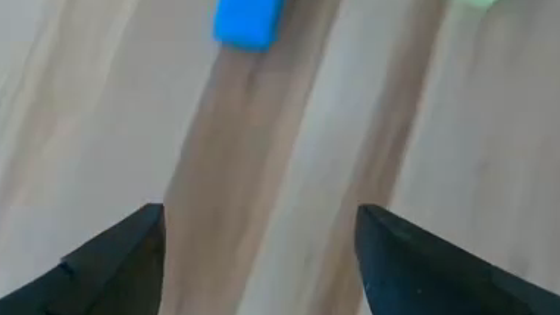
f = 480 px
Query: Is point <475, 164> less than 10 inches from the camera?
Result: Yes
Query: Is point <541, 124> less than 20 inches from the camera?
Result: Yes
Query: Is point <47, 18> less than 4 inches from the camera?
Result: No
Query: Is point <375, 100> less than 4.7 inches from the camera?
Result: No
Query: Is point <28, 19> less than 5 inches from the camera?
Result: No
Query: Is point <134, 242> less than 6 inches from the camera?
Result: Yes
